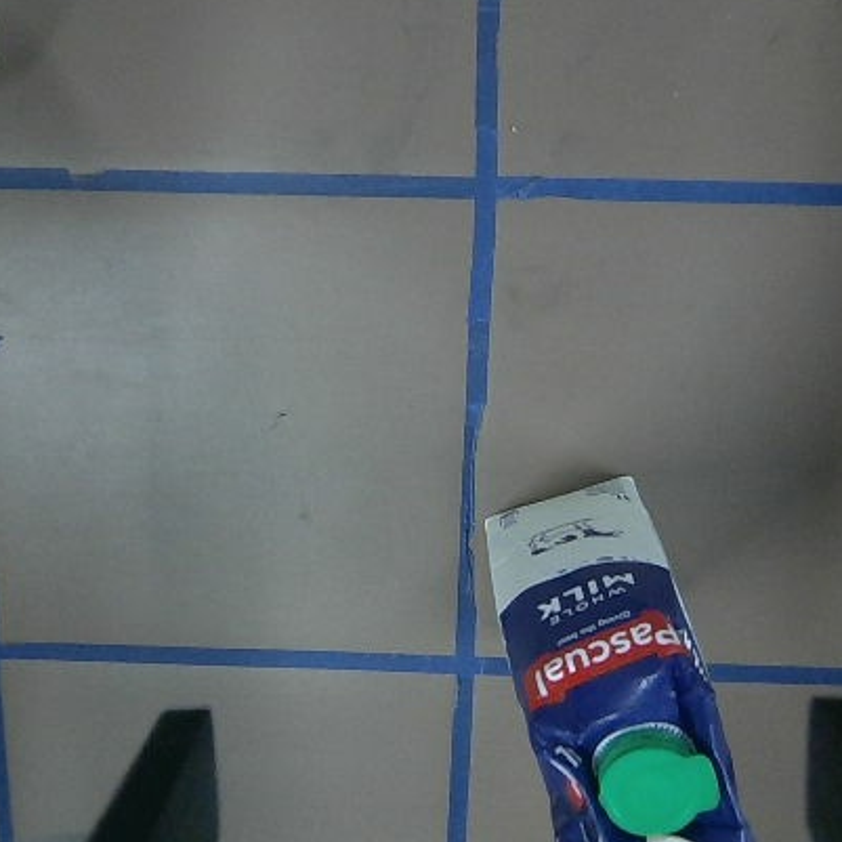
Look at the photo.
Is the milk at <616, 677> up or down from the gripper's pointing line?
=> down
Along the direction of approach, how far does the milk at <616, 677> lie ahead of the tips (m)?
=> 0.14 m
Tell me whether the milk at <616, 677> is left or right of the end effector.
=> right
